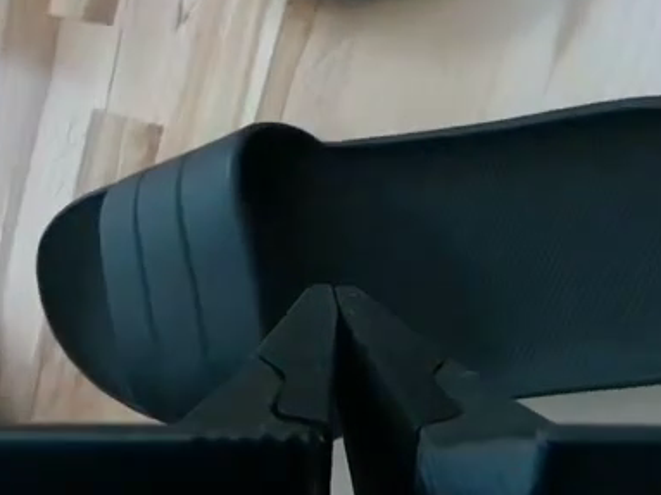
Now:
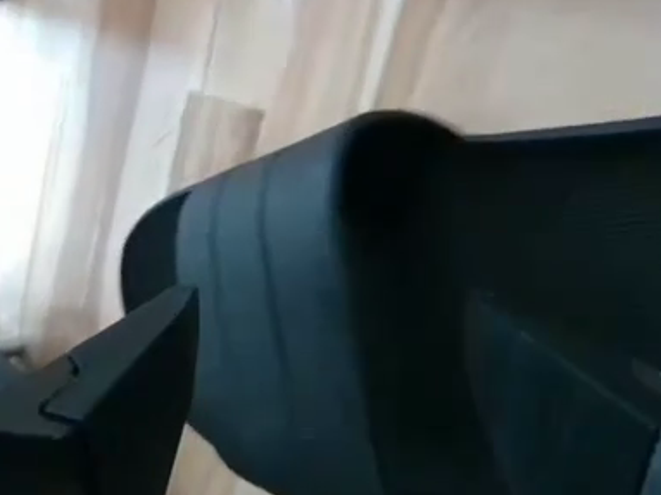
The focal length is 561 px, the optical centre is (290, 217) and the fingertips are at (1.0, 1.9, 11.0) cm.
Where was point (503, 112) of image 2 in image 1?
[349, 127]
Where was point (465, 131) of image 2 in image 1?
[325, 139]
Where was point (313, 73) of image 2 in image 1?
[204, 95]
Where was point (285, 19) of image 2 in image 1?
[180, 50]
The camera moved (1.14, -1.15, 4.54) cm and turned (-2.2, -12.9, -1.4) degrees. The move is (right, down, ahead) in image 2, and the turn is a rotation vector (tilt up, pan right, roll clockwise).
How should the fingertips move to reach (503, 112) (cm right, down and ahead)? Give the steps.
Same point in image 1: (349, 127)
Lens distortion: small
Corrected for the turn = (349, 127) rotated by (2.2, 12.9, 1.4) degrees = (486, 103)
Shift in x = 486 - 503 = -17 px
Pixels from centre = 486 - 290 = 196 px
Depth = (focal length × move right - pixels from centre × move ahead) / shift = (561 × 1.14 - 196 × 4.54) / (-17) = (639.54 - 889.84) / (-17) = -250.3 / (-17) = 14.7 cm
Right of the camera = (x - centre x) × depth / focal length = (503 - 290) × 14.7 / 561 = 5.6 cm
Down from the camera = (y - centre y) × depth / focal length = (112 - 217) × 14.7 / 561 = -2.8 cm
Offset = (right, down, depth) - fingertips = (5.6, -2.8, 14.7) - (1.0, 1.9, 11.0) = (4.6, -4.7, 3.7) cm
Would closing now pinch that exact spot? no
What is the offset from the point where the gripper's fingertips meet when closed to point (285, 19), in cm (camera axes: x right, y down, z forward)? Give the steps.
Same point in image 1: (180, 50)
Lens distortion: small
Corrected for the turn = (180, 50) rotated by (2.2, 12.9, 1.4) degrees = (311, 28)
Shift in x = 311 - 285 = 26 px
Pixels from centre = 311 - 290 = 21 px
Depth = (focal length × move right - pixels from centre × move ahead) / shift = (561 × 1.14 - 21 × 4.54) / 26 = (639.54 - 95.34) / 26 = 544.2 / 26 = 20.9 cm
Right of the camera = (x - centre x) × depth / focal length = (285 - 290) × 20.9 / 561 = -0.2 cm
Down from the camera = (y - centre y) × depth / focal length = (19 - 217) × 20.9 / 561 = -7.4 cm
Offset = (right, down, depth) - fingertips = (-0.2, -7.4, 20.9) - (1.0, 1.9, 11.0) = (-1.2, -9.3, 9.9) cm
Would closing now pinch that exact spot? no
